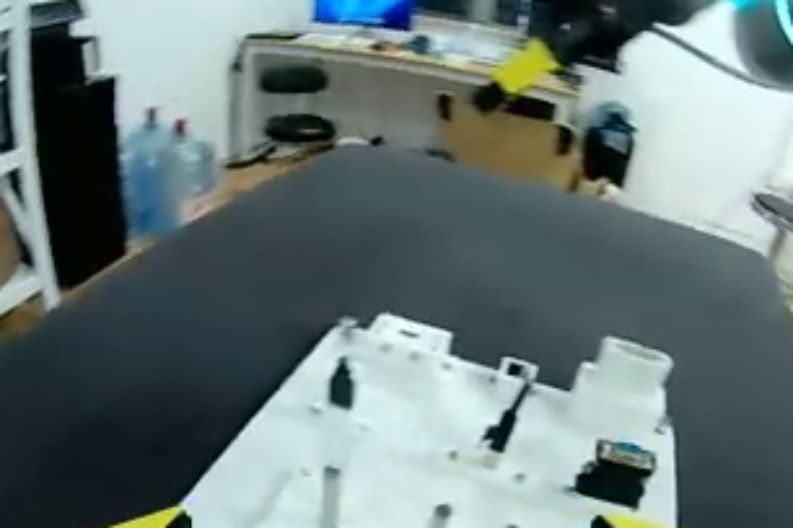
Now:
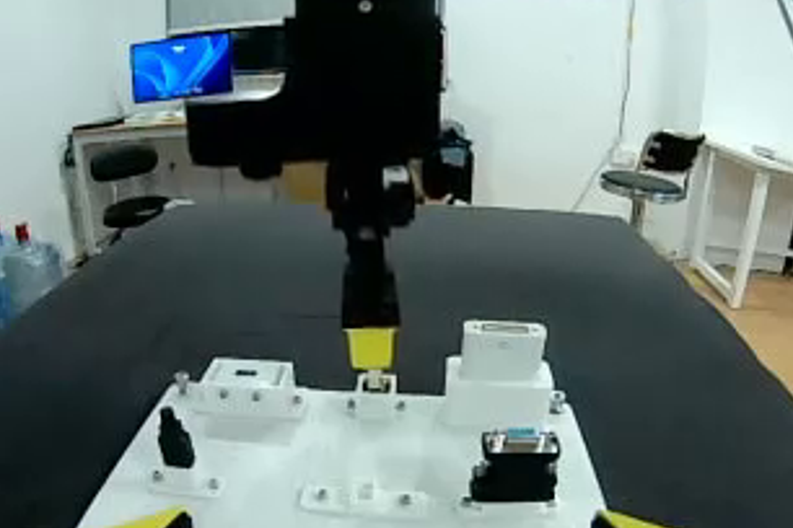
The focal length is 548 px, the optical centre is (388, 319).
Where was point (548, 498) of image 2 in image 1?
[633, 505]
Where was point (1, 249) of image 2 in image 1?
[156, 140]
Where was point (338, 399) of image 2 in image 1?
[482, 374]
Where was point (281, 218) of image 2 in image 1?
[451, 181]
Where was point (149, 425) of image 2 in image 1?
[311, 364]
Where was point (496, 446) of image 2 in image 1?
[605, 452]
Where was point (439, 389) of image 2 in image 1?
[567, 386]
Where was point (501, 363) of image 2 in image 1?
[626, 380]
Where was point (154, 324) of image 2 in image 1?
[322, 262]
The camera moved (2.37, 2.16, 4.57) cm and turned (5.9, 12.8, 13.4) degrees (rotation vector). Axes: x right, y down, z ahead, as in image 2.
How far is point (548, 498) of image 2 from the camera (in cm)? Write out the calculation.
Match in image 1: (633, 505)
Lens distortion: too large to triangulate
Depth ≈ 23.6 cm
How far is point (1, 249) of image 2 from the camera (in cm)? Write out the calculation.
Match in image 1: (156, 140)
Lens distortion: too large to triangulate
Depth ≈ 162.5 cm
